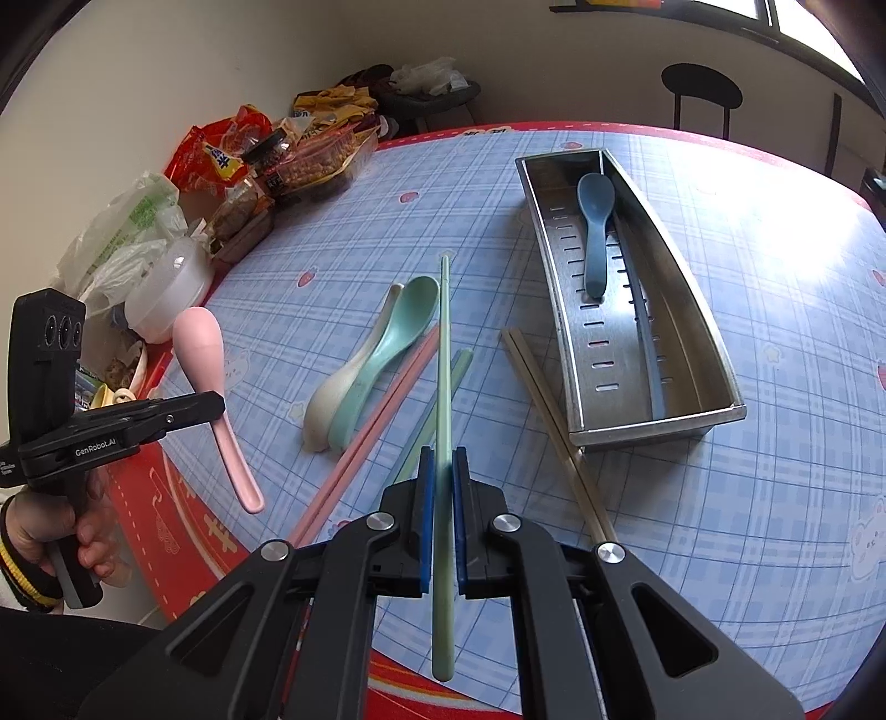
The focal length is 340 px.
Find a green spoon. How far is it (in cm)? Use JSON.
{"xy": [416, 303], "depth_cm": 26.0}
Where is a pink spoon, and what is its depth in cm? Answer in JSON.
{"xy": [198, 346], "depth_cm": 18.0}
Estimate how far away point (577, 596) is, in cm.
6.3
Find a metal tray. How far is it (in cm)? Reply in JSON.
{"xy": [601, 348], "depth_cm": 20.5}
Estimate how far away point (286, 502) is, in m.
0.225
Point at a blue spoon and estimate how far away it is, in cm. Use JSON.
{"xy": [595, 188], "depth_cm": 26.4}
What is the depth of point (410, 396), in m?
0.237
